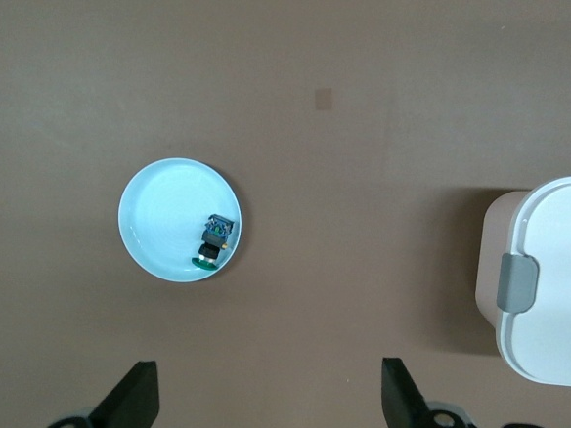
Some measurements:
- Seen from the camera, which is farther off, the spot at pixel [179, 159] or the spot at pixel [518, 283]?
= spot at pixel [179, 159]
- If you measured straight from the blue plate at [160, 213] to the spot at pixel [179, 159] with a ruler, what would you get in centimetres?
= 9.0
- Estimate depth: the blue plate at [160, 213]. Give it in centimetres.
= 58.0
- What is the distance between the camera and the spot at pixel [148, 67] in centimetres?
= 56.1
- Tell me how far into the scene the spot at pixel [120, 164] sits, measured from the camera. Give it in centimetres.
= 58.0
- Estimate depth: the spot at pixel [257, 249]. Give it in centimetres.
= 57.7
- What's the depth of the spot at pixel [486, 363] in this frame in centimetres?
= 56.6
